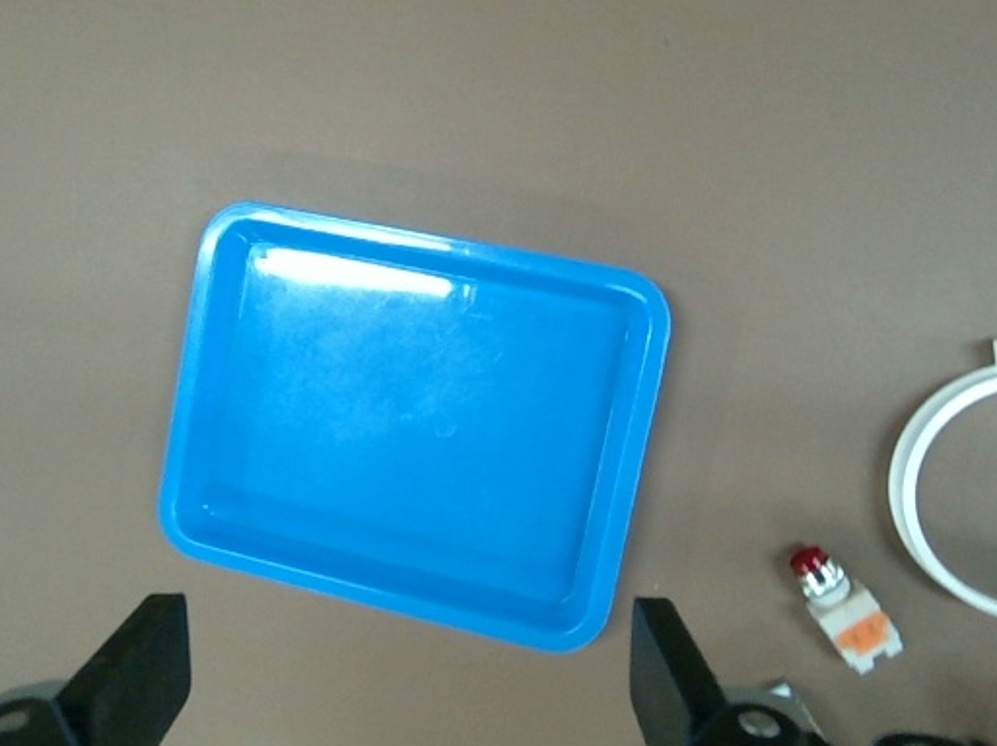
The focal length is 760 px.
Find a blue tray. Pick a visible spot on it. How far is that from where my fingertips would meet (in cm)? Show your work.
Where the fingertips would meet: at (409, 638), depth ≈ 16.4 cm
Blue tray: at (414, 412), depth ≈ 54.9 cm
Forward = object depth − fingertip depth = 54.9 − 16.4 = 38.5 cm
Right of the fingertips ≈ -2.0 cm
Down from the fingertips ≈ -2.0 cm
Straight-line distance = √(forward² + right² + down²) = √(38.5² + (-2.0)² + (-2.0)²) = 38.6 cm
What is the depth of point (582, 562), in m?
0.528
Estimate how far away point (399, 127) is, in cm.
54.3
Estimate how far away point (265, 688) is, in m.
0.577
